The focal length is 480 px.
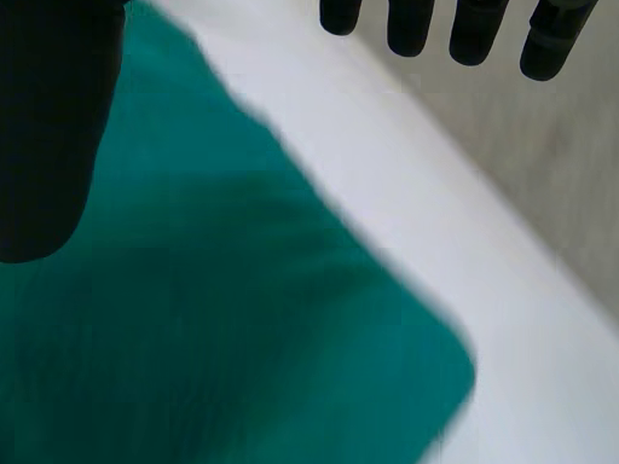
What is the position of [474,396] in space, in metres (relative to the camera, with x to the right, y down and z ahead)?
(0.097, 0.097, 0.277)

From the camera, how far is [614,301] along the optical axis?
57.8 centimetres

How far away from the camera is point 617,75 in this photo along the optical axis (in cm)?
56.3

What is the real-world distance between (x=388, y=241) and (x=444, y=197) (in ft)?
0.580

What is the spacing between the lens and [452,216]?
0.466 m

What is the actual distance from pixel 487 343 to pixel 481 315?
0.092ft

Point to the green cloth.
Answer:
(180, 361)

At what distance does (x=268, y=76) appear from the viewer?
413mm

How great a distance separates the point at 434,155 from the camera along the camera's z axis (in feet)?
1.919

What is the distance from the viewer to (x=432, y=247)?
0.383m

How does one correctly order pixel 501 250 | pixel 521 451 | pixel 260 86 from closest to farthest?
pixel 521 451
pixel 260 86
pixel 501 250

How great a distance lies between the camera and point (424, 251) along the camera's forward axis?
1.205ft

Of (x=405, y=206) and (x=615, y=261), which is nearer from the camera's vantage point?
(x=405, y=206)

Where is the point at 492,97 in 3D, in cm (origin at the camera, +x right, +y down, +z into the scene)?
(25.7, -18.9, 65.8)

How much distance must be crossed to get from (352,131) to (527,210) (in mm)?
324

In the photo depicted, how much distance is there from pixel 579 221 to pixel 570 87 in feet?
0.567

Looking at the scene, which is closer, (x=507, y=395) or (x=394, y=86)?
(x=507, y=395)

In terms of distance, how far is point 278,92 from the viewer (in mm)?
401
